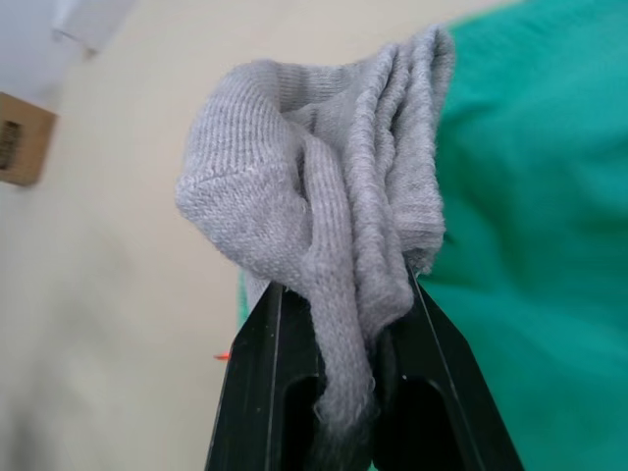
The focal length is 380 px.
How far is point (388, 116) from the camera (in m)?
0.09
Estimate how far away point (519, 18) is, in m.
0.15
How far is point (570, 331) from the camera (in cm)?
12.2
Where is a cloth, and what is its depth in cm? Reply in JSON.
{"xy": [308, 181], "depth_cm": 7.0}
